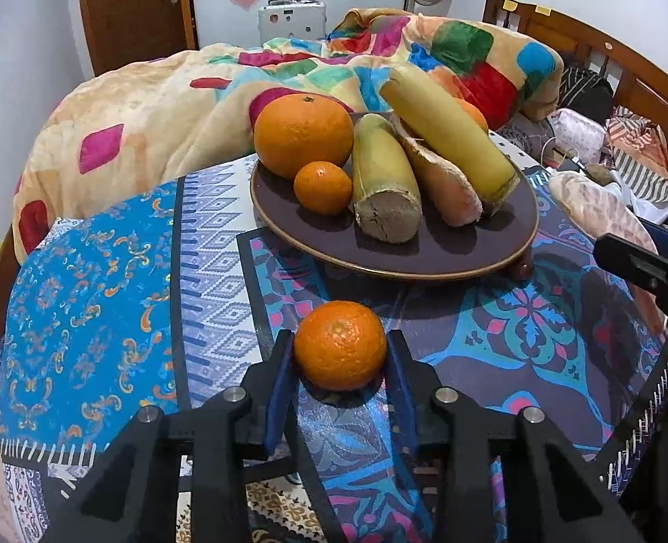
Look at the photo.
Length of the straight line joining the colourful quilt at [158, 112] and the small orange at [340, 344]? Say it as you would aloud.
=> four hundred seventy-two millimetres
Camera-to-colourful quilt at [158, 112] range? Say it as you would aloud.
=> three hundred sixty-one millimetres
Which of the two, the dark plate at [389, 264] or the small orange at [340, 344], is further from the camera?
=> the dark plate
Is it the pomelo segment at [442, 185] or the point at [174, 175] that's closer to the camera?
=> the pomelo segment at [442, 185]
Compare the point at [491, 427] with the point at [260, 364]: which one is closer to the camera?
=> the point at [491, 427]
